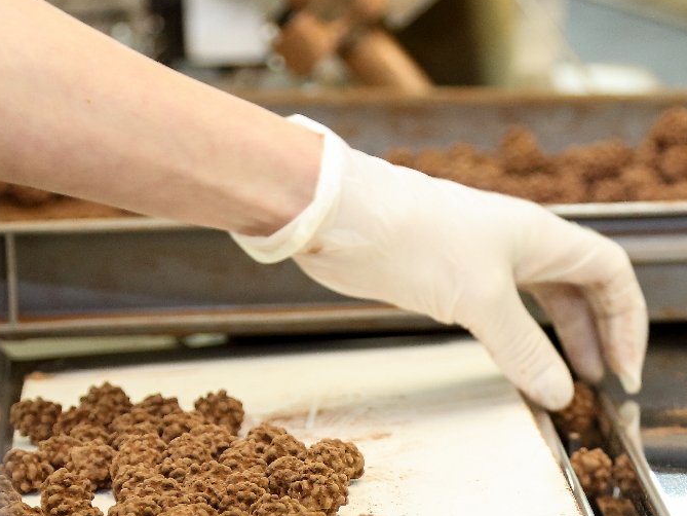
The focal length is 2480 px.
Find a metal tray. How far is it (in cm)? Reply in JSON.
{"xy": [658, 238], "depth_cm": 135.6}
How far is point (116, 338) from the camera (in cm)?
136.9
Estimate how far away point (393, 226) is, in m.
1.180
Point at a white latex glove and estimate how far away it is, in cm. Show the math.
Pixel: (468, 265)
Opposite edges: (312, 204), (643, 342)
Span in the image = √((643 − 312)² + (342 − 204)²) = 359 px
Actual span ≈ 17.5 cm
Distance from the camera = focal length × actual span ÷ span in the image = 2480 × 17.5 ÷ 359 = 120.9 cm
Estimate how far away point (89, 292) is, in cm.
133.8
